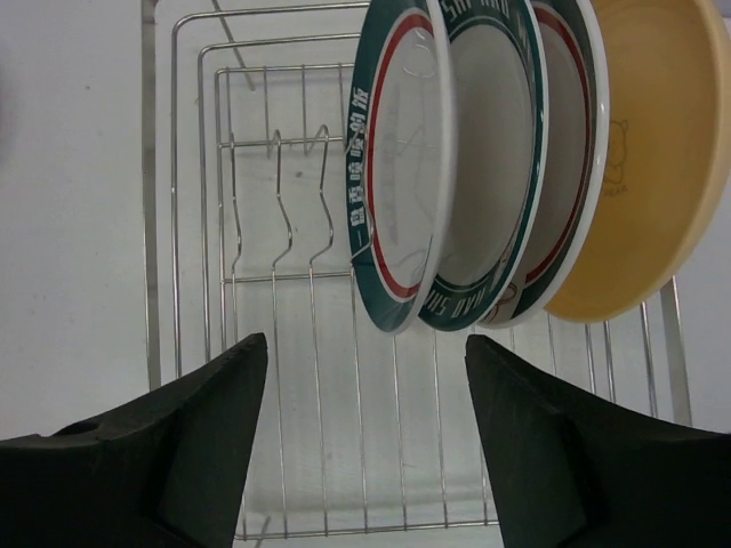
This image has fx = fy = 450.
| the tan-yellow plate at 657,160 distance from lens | 21.6cm. |
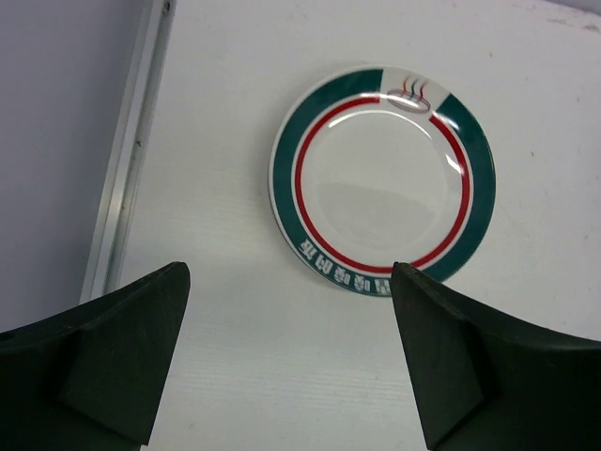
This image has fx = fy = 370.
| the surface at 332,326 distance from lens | 33.0cm. |
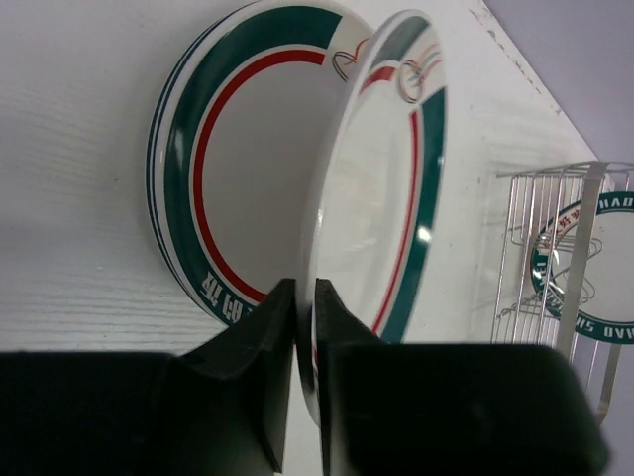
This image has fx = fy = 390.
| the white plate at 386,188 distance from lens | 23.3cm. |
